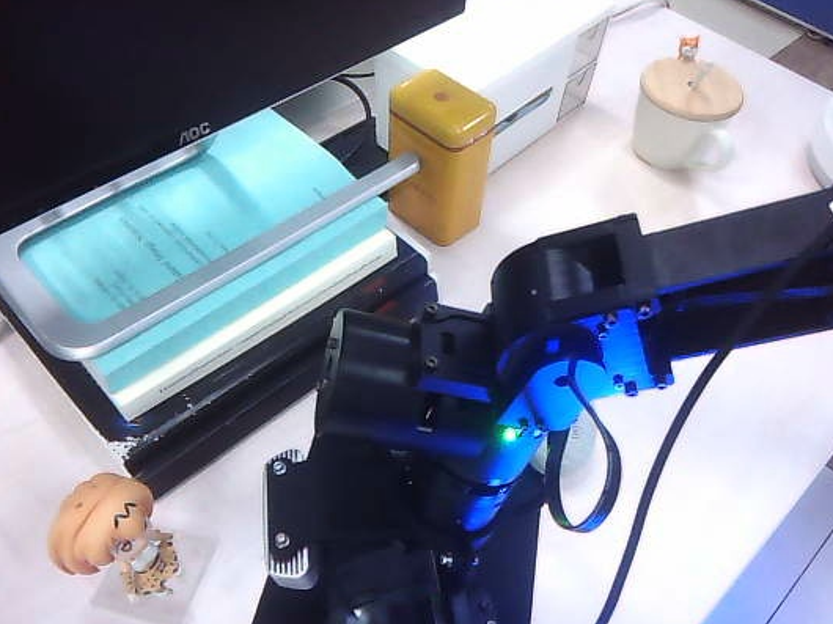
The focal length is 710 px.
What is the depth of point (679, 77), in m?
0.740
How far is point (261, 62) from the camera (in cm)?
48.1
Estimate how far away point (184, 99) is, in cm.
45.5
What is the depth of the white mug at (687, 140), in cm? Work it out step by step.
Actual size ~ 10.4 cm
Edges: (635, 124), (732, 155)
Size in pixels = sqrt((732 - 635)**2 + (155 - 124)**2) = 102 px
Distance from the camera = focal length * actual size / size in pixels = 710 * 10.4 / 102 = 72.4 cm
